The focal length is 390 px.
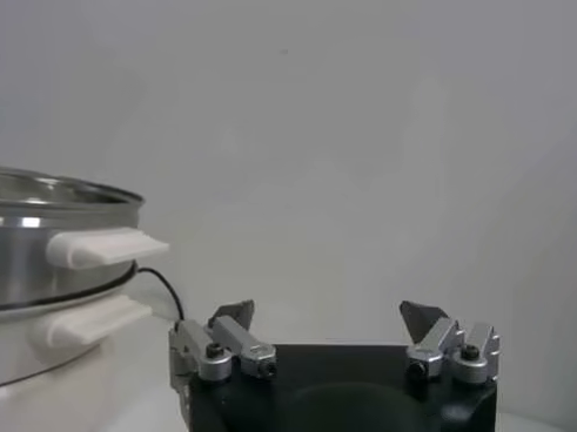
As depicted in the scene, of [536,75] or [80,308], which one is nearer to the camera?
[80,308]

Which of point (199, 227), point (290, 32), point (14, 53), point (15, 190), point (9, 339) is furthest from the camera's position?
point (14, 53)

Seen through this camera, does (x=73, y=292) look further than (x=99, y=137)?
No

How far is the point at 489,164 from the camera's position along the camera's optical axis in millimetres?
507

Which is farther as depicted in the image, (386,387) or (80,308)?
(80,308)

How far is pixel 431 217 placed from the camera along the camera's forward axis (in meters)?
0.534

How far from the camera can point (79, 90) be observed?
2.303 ft

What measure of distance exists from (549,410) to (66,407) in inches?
22.32

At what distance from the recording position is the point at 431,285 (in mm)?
533

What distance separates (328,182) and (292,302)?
19.3 cm

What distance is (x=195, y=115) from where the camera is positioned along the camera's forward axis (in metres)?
0.642

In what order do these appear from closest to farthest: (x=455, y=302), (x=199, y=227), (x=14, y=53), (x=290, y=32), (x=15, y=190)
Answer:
(x=15, y=190), (x=455, y=302), (x=290, y=32), (x=199, y=227), (x=14, y=53)

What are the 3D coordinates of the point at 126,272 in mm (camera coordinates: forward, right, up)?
(371, -152, -54)

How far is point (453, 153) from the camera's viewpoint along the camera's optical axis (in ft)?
1.714

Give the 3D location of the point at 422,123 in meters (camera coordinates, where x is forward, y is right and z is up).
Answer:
(0.536, 0.191, 0.131)

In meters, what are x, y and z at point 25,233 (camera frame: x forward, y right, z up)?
(0.259, -0.171, -0.011)

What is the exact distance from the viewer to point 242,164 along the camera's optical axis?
62.3 cm

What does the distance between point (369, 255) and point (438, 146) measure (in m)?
0.184

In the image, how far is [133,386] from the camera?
0.452m

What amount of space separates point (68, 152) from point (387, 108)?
0.565 metres

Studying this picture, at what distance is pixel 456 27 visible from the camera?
0.512 metres

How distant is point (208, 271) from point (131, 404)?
0.250 metres

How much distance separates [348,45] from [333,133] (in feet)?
0.431
